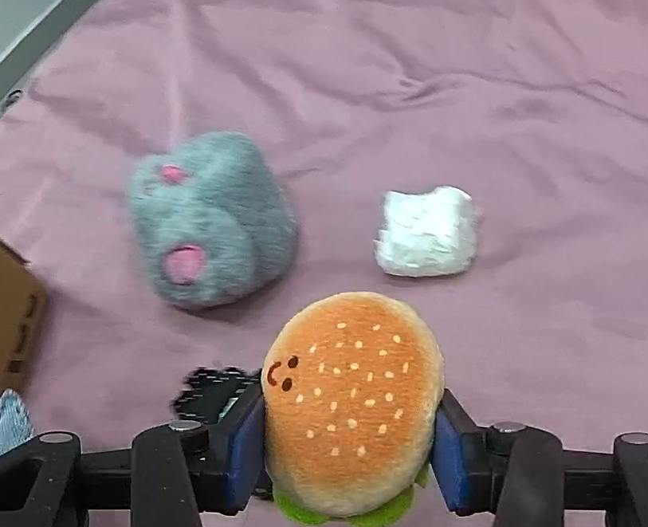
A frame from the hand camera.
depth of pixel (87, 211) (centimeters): 36.5
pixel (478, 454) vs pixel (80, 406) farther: pixel (80, 406)
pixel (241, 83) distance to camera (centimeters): 39.2
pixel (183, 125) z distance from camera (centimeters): 38.5
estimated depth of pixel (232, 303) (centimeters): 30.0
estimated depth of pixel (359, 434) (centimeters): 11.9
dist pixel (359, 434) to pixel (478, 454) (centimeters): 2.8
